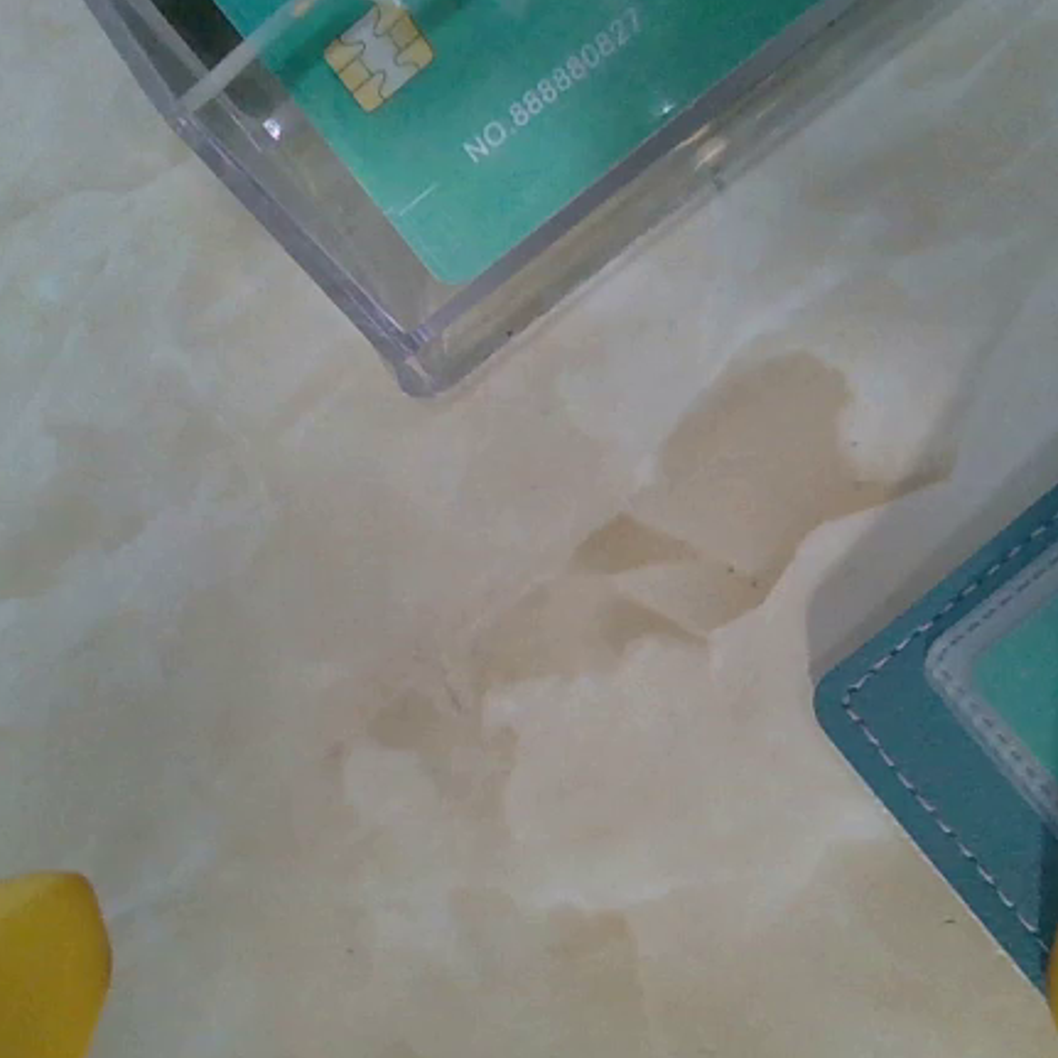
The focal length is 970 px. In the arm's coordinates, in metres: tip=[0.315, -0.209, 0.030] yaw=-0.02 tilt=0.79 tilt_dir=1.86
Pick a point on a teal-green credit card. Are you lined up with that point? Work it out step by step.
Teal-green credit card: at (477, 104)
Spot straight below the gripper: (631, 919)
Gap right in the image ≈ -0.012 m
Gap up in the image ≈ 0.095 m
Image right, in the arm's axes = (cos(yaw), sin(yaw)) = (cos(-0.02), sin(-0.02)) = (1.000, -0.020)
Image up, in the arm's axes = (-sin(yaw), cos(yaw)) = (0.020, 1.000)
Move = gap right × image right + gap up × image up = -0.012 × (1.000, -0.020) + 0.095 × (0.020, 1.000) = (-0.010, 0.095) m
Target = tip + move = (0.315, -0.209) + (-0.010, 0.095) = (0.305, -0.114) m
Distance to move = √((-0.010)² + 0.095²) = 0.096 m
Lined up (within 0.02 m)? 0.096 ≥ 0.02, so no
